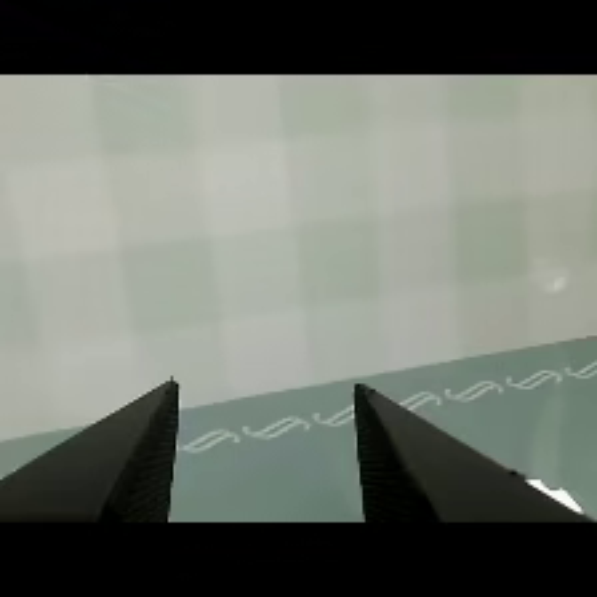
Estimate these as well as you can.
distance camera the spot at 499,358
Use m. Depth: 0.325m.
distance camera the spot at 494,121
Use m. Depth: 0.300m.
distance camera the spot at 131,198
Use m. Depth: 0.271m.
distance camera the spot at 83,214
Use m. Depth: 0.267m.
distance camera the spot at 35,262
Use m. Depth: 0.267m.
